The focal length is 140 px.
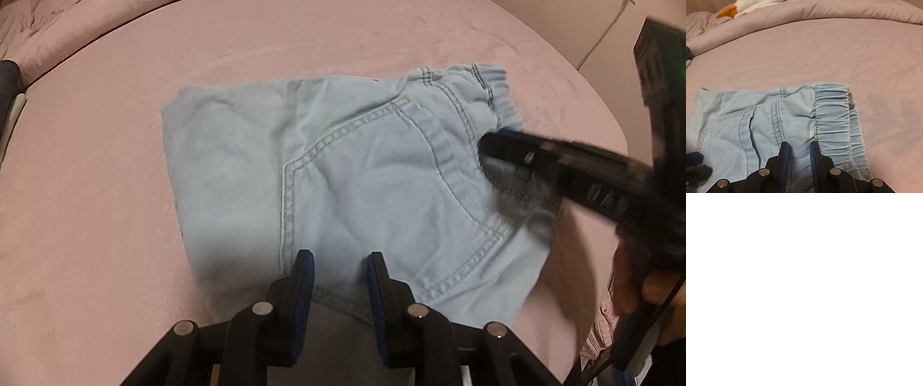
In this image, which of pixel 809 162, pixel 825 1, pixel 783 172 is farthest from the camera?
pixel 825 1

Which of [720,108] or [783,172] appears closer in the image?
[783,172]

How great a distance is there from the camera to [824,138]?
0.113m

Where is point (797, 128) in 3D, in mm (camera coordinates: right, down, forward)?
(-6, 28, 122)

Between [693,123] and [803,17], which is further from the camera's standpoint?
[803,17]

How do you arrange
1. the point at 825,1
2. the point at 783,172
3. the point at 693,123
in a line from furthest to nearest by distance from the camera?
1. the point at 825,1
2. the point at 693,123
3. the point at 783,172

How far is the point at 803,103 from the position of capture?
13.3cm

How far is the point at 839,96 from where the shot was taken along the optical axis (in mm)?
129

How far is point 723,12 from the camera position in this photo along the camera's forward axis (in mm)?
521

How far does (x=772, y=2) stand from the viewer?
540 mm

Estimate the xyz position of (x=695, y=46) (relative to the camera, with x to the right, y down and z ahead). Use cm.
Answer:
(-44.7, -22.0, 42.4)

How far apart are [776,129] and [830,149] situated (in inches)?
2.05

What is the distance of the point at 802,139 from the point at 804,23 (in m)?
0.380

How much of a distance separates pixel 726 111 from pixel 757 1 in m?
0.678

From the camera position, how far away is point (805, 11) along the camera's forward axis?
1.393ft

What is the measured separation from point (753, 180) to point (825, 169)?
44 mm

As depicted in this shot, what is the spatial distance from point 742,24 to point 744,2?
0.232 meters

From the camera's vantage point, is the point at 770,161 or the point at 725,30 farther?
the point at 725,30

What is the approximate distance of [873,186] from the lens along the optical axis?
0.058 meters

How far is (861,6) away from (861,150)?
473 millimetres

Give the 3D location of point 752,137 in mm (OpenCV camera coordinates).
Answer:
(-50, 39, 123)

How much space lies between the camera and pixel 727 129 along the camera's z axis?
0.130m

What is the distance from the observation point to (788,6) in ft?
1.438
